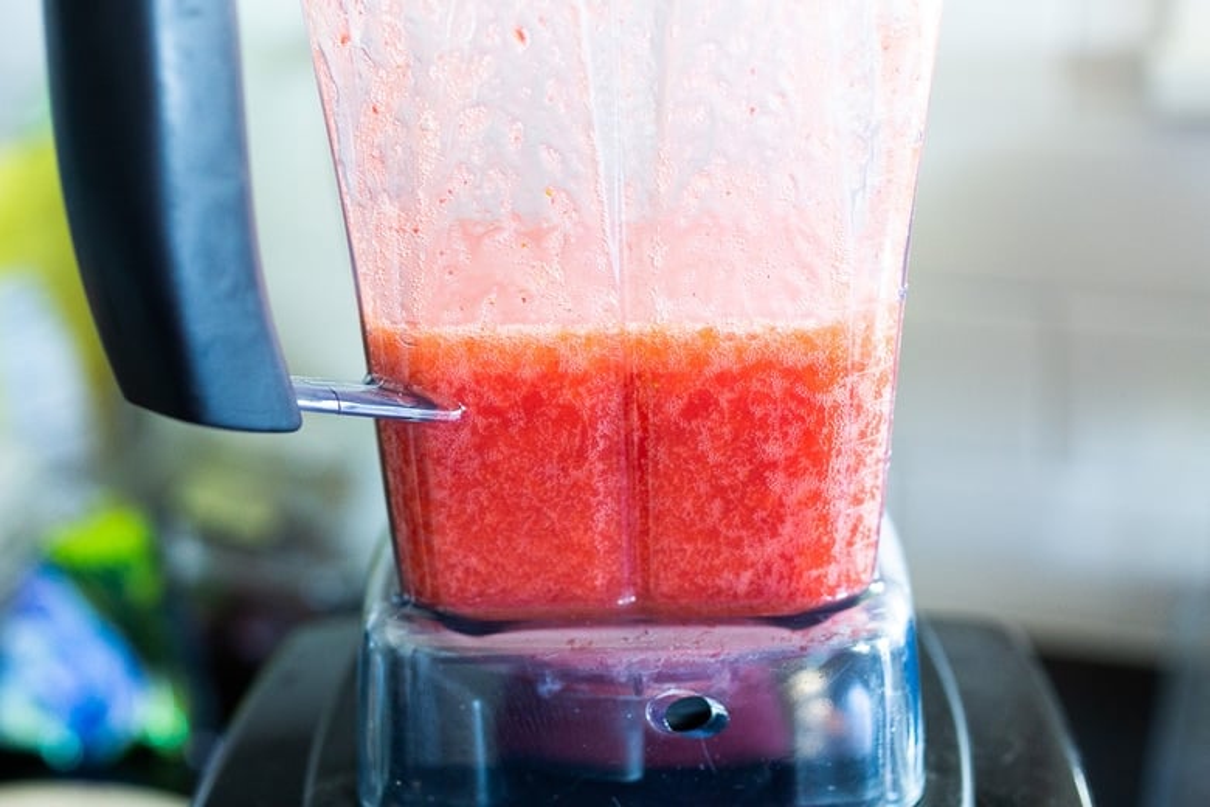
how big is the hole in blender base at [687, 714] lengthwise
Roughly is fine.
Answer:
16 millimetres
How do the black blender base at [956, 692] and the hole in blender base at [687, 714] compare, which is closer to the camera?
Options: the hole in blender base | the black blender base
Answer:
the hole in blender base
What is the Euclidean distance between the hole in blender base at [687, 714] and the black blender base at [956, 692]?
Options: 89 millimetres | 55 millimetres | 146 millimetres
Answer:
89 millimetres
